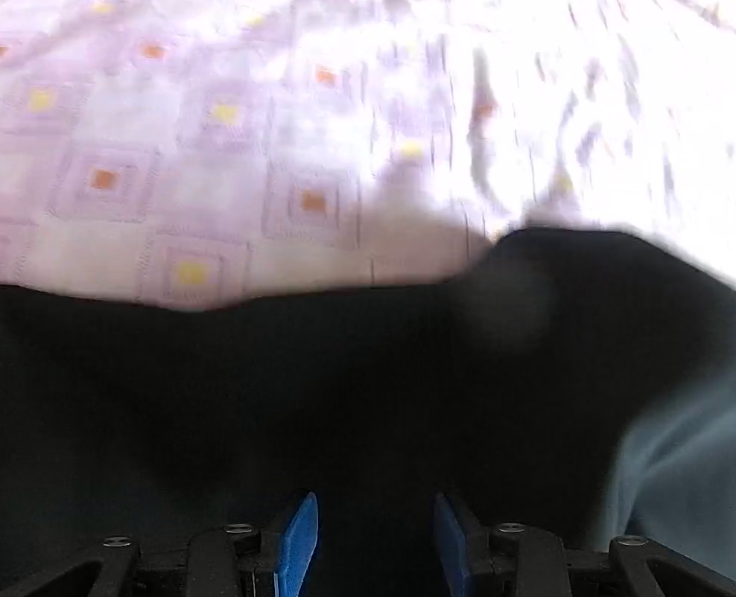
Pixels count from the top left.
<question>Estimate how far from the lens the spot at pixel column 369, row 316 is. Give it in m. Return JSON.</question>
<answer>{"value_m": 0.188}</answer>
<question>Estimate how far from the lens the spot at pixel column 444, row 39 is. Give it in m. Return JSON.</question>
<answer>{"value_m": 0.306}</answer>
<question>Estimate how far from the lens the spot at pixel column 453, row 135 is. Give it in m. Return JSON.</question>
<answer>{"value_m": 0.269}</answer>
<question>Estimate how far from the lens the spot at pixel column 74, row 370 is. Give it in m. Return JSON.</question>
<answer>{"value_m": 0.157}</answer>
